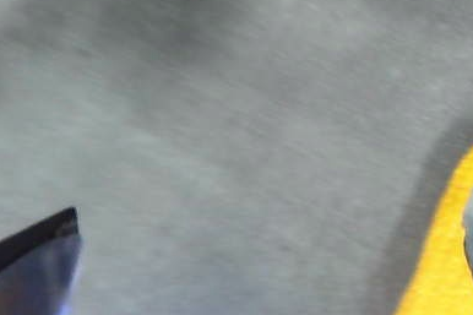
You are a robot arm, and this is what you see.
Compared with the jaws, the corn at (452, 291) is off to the right.
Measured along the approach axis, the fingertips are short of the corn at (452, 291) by 3 in.
